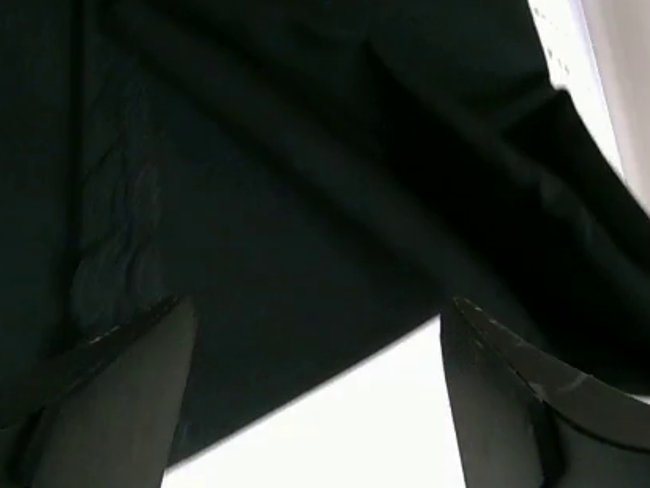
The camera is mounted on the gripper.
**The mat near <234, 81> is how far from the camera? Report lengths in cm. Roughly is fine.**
25cm from the camera.

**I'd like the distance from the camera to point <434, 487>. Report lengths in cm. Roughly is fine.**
That's 41cm.

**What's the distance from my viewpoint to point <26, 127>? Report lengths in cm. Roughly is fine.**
It's 23cm away.

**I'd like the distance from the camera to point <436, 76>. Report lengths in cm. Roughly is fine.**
Depth: 33cm.

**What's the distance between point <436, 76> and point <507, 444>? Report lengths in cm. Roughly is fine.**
Around 26cm, point to point.

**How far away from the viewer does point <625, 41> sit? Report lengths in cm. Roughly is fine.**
Around 39cm.

